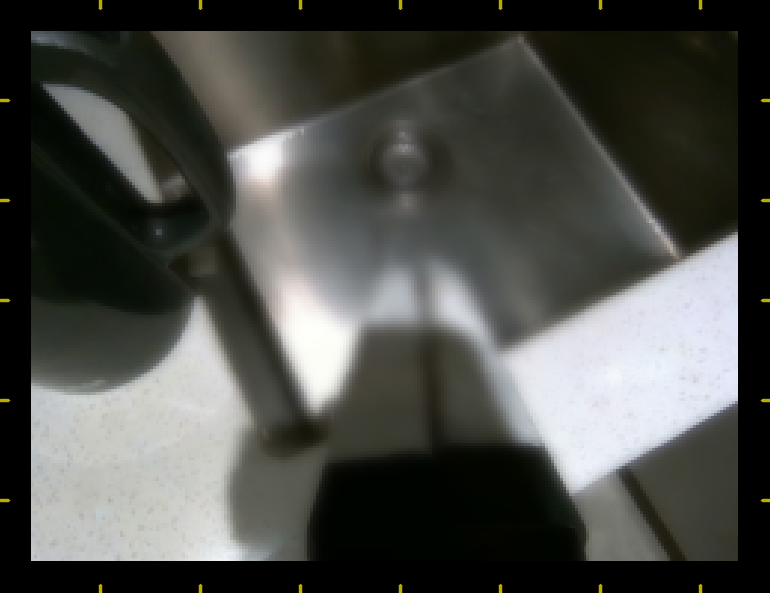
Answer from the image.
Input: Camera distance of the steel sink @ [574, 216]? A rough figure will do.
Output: 63 cm.
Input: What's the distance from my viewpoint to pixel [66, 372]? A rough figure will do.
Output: 29 cm.
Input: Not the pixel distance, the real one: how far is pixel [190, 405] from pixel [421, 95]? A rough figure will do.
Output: 51 cm.
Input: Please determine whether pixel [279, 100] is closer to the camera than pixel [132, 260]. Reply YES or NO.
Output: NO.
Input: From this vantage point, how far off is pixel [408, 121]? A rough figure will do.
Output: 66 cm.
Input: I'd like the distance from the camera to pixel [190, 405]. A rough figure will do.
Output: 33 cm.
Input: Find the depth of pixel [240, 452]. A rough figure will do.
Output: 32 cm.
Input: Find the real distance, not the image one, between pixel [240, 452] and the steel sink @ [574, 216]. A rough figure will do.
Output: 49 cm.
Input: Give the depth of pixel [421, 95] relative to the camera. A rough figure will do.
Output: 67 cm.
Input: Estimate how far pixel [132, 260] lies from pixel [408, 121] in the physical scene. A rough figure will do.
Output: 48 cm.
